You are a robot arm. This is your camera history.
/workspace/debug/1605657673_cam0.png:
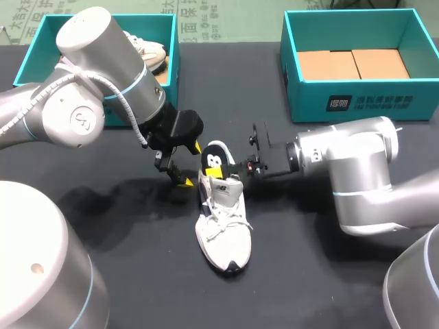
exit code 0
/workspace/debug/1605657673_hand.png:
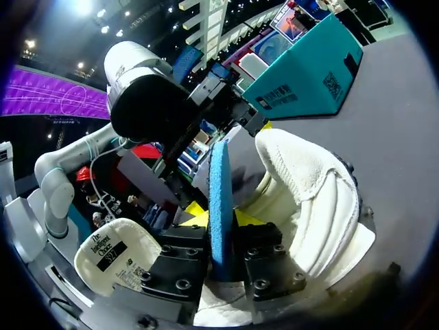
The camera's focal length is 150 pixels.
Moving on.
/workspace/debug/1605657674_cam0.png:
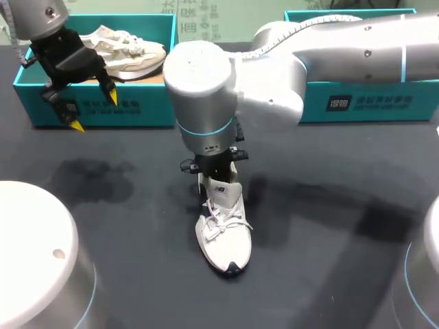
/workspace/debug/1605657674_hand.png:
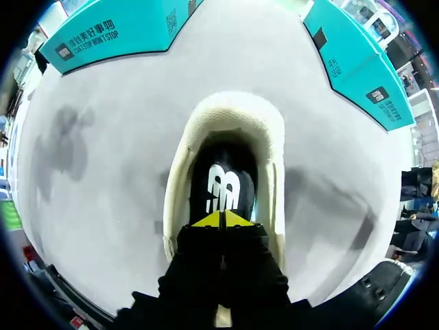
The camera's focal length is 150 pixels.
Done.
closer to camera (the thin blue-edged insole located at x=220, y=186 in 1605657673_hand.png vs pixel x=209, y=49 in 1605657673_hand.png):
The thin blue-edged insole located at x=220, y=186 in 1605657673_hand.png
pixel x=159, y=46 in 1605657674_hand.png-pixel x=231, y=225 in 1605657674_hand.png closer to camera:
Pixel x=231, y=225 in 1605657674_hand.png
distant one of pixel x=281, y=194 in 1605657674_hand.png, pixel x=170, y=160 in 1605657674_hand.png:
Pixel x=170, y=160 in 1605657674_hand.png
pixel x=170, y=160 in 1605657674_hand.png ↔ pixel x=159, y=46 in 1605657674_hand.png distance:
18.7 cm
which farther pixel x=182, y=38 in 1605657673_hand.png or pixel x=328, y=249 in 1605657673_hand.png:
Pixel x=182, y=38 in 1605657673_hand.png
